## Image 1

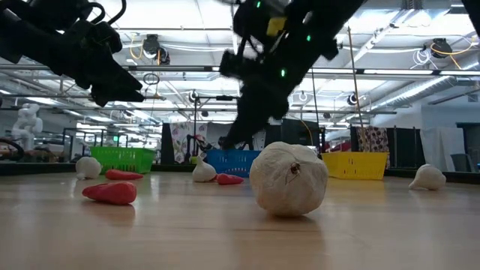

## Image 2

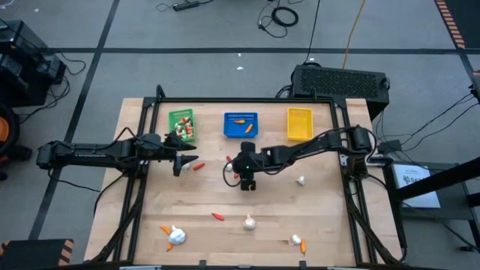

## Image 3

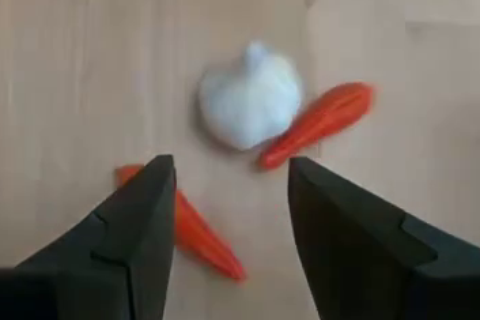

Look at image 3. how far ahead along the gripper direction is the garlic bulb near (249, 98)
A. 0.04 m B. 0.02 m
A. 0.04 m
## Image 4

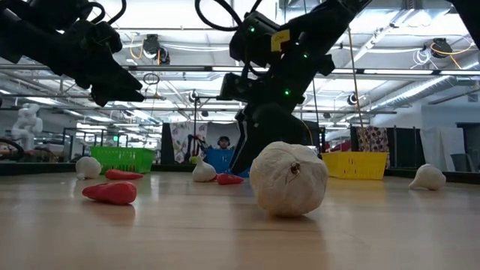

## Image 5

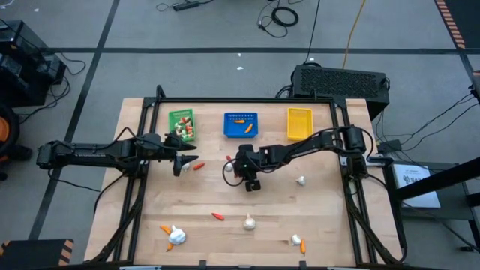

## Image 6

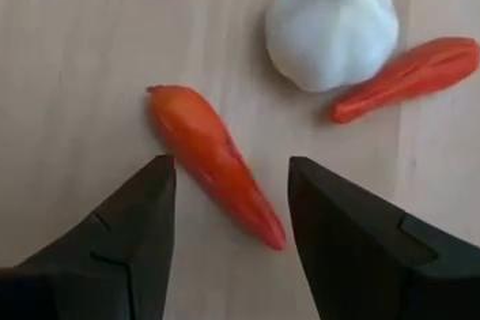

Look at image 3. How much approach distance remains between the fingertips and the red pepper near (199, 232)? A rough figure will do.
0.03 m
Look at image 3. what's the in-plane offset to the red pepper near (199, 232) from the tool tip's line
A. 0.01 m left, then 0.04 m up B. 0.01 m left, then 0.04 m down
B. 0.01 m left, then 0.04 m down
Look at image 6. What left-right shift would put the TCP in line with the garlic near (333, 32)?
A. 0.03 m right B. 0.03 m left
A. 0.03 m right
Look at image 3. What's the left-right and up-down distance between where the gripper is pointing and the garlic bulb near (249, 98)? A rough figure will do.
0.01 m right, then 0.00 m up
